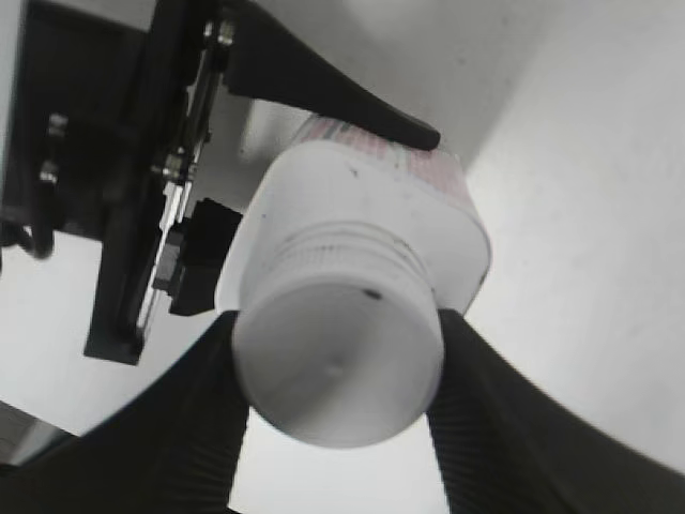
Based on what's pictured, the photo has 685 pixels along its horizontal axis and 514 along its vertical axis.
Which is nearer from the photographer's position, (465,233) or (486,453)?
(486,453)

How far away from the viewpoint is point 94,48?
0.422 ft

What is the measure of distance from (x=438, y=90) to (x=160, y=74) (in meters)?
0.100

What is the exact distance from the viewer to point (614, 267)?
0.203 meters

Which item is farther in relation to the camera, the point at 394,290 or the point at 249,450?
the point at 249,450

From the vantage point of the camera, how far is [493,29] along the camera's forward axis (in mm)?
179

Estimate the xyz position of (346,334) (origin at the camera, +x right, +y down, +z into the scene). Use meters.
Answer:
(0.000, 0.017, 0.091)

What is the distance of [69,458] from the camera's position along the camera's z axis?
0.067m

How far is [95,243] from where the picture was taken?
0.244m

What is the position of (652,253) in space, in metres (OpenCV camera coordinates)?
(0.115, 0.006, 0.198)

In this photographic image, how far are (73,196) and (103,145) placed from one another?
16mm

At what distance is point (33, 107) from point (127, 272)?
57mm

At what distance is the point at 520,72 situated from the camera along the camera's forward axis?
0.183 metres

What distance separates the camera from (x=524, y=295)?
8.43 inches

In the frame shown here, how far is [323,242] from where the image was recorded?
0.100 metres

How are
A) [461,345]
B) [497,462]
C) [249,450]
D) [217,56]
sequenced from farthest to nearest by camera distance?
1. [249,450]
2. [217,56]
3. [461,345]
4. [497,462]

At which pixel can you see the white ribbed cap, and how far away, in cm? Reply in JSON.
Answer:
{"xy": [337, 360], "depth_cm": 9.3}

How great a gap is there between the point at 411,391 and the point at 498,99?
0.127m
